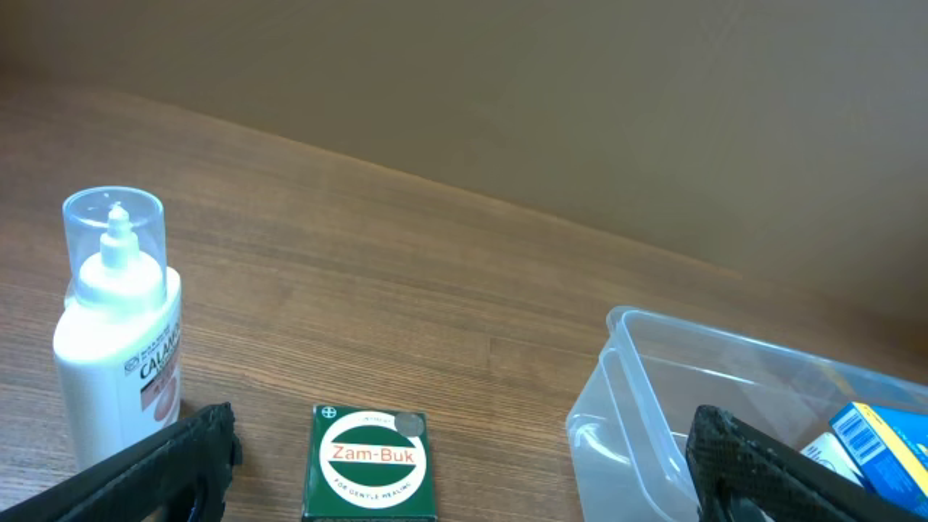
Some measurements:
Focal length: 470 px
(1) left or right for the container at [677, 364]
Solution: right
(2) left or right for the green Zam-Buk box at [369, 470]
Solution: left
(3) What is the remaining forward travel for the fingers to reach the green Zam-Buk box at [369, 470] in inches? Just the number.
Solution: 3.7
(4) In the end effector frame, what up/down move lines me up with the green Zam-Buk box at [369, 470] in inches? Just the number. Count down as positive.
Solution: +4.9
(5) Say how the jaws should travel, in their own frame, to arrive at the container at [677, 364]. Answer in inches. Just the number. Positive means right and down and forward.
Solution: +5.7, +5.1, +7.3
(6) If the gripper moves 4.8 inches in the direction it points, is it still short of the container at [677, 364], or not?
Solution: Yes.
